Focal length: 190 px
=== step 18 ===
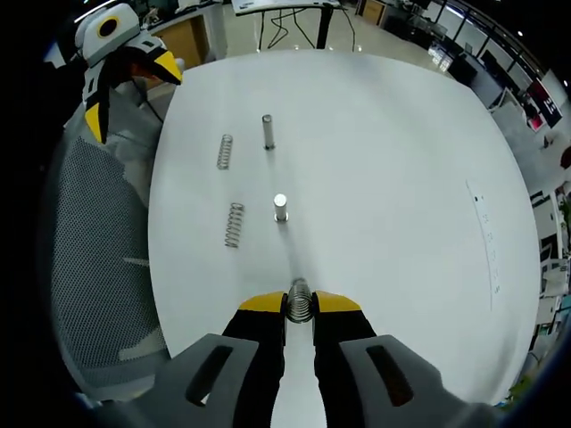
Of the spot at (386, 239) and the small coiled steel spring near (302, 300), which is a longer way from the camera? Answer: the spot at (386, 239)
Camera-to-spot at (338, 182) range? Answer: roughly 239 millimeters
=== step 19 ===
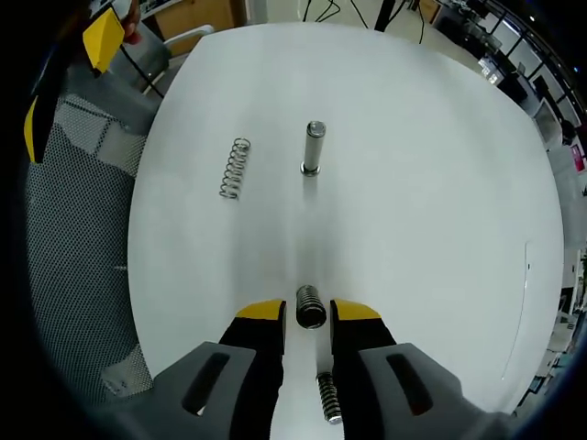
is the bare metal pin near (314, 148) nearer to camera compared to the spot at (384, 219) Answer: yes
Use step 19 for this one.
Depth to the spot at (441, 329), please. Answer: roughly 132 millimeters
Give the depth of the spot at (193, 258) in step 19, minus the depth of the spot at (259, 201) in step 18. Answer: -85 millimeters
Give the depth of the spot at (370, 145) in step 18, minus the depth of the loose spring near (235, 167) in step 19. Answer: 104 millimeters
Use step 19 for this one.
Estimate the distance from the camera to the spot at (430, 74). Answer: roughly 212 millimeters
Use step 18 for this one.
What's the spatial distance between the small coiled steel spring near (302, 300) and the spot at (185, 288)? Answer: roughly 162 millimeters
